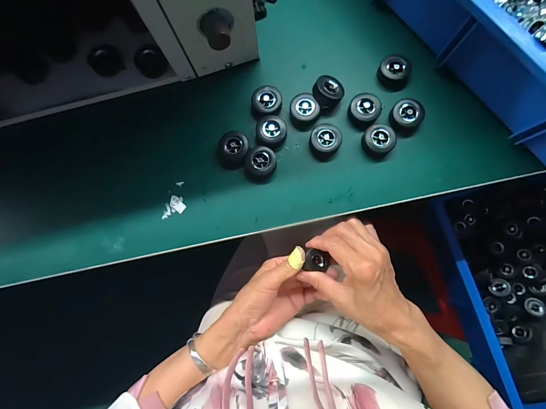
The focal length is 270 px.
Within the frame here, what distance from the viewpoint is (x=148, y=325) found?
1.51m

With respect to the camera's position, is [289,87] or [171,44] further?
[289,87]

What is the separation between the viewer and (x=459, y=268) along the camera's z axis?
0.48 metres

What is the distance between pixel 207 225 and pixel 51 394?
1461 mm

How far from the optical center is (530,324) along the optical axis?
1.704 feet

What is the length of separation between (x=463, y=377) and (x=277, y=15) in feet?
1.66

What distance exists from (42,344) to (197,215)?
51.82 inches

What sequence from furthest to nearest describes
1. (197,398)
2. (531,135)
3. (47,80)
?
(47,80) → (531,135) → (197,398)

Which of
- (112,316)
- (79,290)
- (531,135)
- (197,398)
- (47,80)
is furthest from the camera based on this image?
(112,316)

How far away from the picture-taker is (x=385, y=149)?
12.79 inches

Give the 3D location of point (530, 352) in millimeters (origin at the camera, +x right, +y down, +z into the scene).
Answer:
(475, 274, 504)

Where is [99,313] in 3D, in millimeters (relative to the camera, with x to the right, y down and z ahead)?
(-823, 518, 1291)

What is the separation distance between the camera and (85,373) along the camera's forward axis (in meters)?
1.28

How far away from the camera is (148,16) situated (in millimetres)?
261

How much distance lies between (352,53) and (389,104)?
0.09 m

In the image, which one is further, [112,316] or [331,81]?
[112,316]

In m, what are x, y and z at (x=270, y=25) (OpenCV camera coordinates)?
(-0.003, -0.245, 0.372)

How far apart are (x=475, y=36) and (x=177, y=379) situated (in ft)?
1.64

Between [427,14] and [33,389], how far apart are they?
69.02 inches

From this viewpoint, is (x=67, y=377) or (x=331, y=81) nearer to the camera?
(x=331, y=81)

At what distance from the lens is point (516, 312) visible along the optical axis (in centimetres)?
53.0

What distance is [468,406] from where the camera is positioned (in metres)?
0.30

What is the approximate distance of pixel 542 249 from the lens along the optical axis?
530 millimetres
